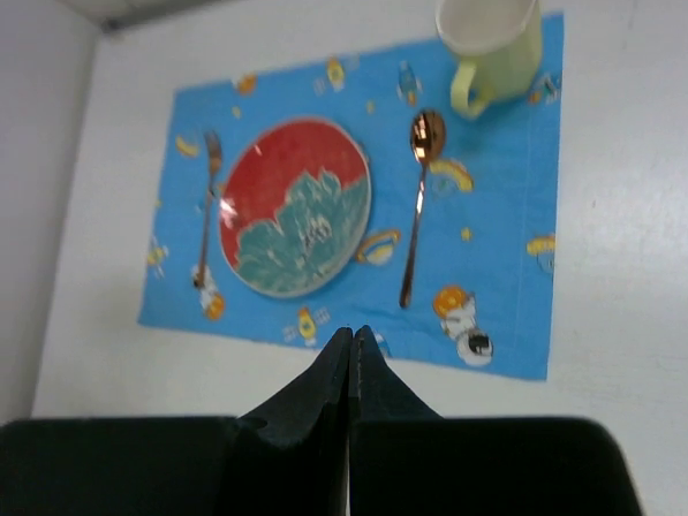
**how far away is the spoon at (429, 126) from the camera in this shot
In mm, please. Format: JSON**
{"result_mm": 479}

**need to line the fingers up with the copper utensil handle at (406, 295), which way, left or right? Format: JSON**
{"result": "right"}

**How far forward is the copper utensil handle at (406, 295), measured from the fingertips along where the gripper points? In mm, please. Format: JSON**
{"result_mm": 210}

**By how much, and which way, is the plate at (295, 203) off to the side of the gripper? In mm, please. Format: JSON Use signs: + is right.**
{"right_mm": -84}

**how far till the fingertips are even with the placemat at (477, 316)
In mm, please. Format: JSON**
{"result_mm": 173}

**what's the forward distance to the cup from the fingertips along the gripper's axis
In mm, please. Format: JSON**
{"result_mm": 306}

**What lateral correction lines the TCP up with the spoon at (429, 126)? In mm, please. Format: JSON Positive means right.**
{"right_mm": 68}

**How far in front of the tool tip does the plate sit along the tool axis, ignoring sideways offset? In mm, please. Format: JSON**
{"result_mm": 340}

